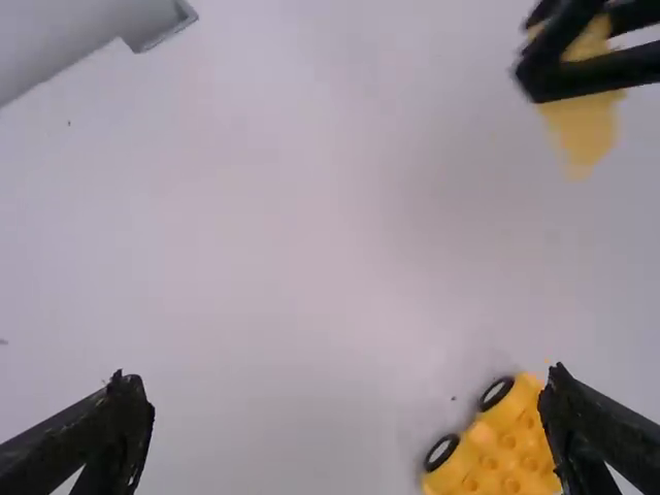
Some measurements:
Tell me how far into the scene point <58, 78> sits, measured from the camera. Tell me briefly.
In camera coordinates, point <58, 78> has a depth of 13.4 inches.
Could you estimate how far point <441, 113> is from the camera? Answer in a sentence.
In this image, the depth of point <441, 113> is roughly 12.6 inches.
Find the difference in distance from the camera, point <308, 126> versus point <551, 74>. Answer in a sentence.
Behind point <551, 74>, at a greater camera distance, sits point <308, 126>, by 7.4 inches.
What's the camera's distance to point <18, 156>? Tell me briefly.
The z-distance from the camera to point <18, 156> is 12.5 inches.
Find the depth of point <578, 83>. Tell me briefly.
The camera depth at point <578, 83> is 5.1 inches.
Point <18, 156> and point <307, 133>: distance? Tell me briefly.
Point <18, 156> and point <307, 133> are 9.1 inches apart.
